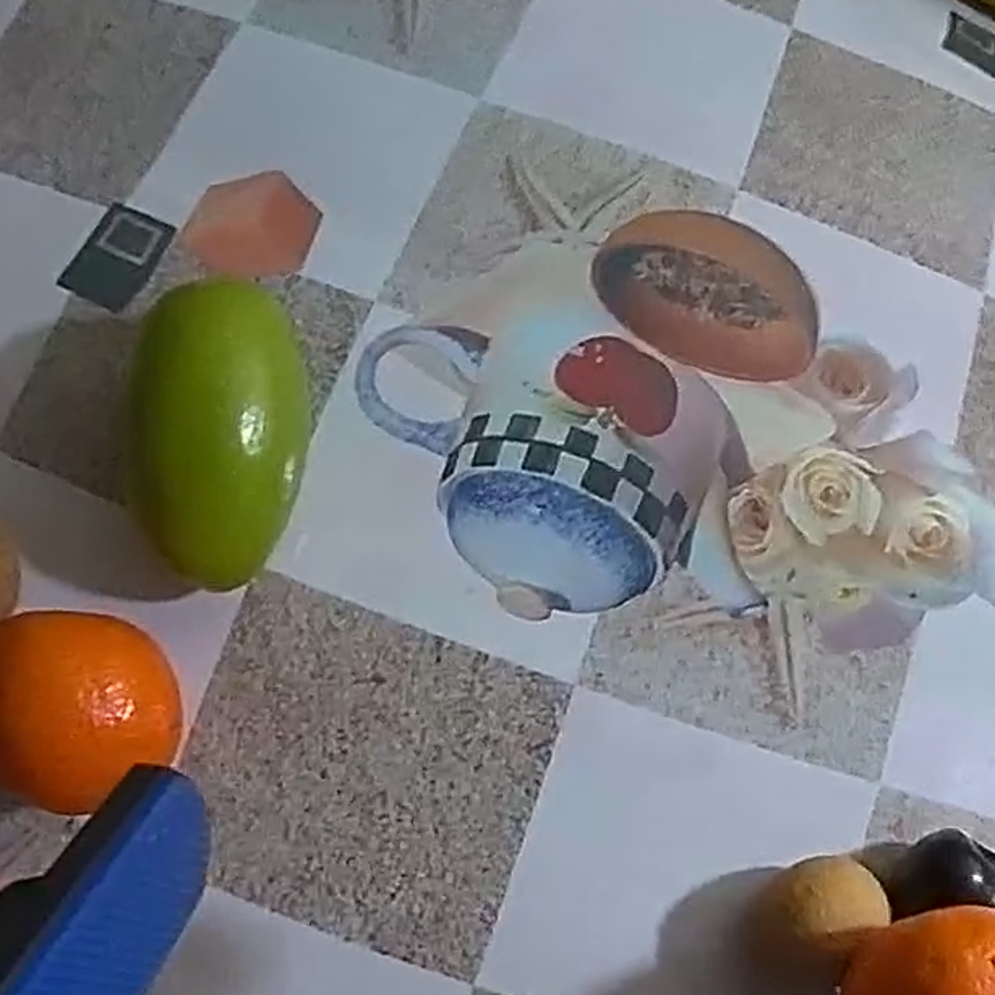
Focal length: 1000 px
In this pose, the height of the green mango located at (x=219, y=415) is 32 mm.
